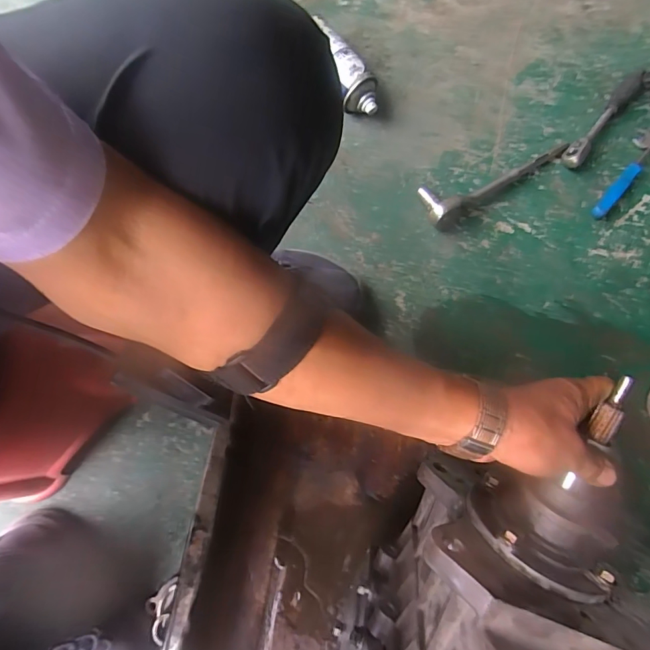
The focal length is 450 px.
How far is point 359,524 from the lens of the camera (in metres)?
0.572

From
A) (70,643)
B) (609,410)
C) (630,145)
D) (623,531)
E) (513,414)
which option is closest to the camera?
(513,414)

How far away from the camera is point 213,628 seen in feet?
1.814

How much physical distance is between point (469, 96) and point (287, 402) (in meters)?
0.607

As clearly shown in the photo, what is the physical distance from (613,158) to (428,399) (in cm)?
59.2

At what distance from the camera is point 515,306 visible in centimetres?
60.5

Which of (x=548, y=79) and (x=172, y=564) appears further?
(x=548, y=79)

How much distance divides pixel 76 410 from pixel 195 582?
0.739ft

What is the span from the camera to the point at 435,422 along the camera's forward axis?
26.5 centimetres

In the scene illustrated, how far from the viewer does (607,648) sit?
0.265 meters

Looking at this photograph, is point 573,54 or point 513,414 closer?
point 513,414

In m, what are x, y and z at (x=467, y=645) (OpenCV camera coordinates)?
(0.091, 0.201, 0.278)

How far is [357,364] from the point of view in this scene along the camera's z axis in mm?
245

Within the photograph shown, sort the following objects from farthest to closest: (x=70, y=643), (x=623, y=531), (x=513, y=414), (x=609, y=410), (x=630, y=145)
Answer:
(x=630, y=145)
(x=623, y=531)
(x=70, y=643)
(x=609, y=410)
(x=513, y=414)

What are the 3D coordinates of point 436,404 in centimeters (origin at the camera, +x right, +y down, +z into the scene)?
(6.6, 4.7, 25.8)

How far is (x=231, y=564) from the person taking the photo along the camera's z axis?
1.850 feet

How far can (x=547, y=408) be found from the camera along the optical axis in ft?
0.910

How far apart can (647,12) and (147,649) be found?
1115 mm

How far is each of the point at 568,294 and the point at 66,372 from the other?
61.9 cm

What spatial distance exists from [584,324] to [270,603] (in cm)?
54.5

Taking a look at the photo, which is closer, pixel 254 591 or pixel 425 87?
pixel 254 591

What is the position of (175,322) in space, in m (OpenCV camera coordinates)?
(-0.070, -0.001, 0.214)

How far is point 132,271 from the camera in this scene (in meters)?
0.200
